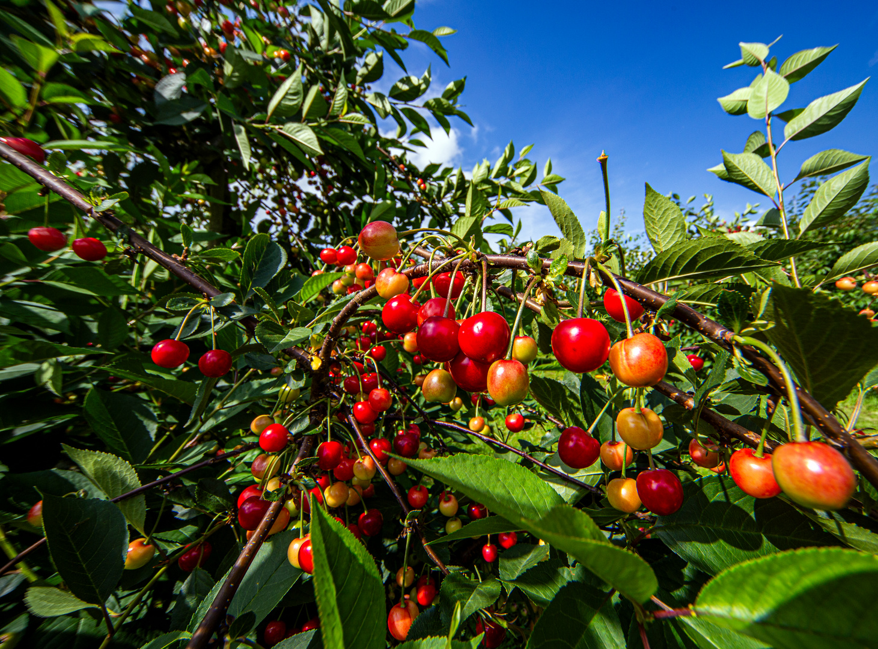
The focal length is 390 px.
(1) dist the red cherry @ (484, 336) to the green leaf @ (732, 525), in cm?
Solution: About 11.3cm.
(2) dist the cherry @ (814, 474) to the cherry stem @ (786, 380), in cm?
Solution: About 2.3cm.
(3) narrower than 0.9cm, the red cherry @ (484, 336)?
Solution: no
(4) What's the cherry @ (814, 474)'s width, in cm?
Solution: Close to 2.2cm.
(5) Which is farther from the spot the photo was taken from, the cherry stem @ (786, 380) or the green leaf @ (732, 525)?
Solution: My answer is the green leaf.
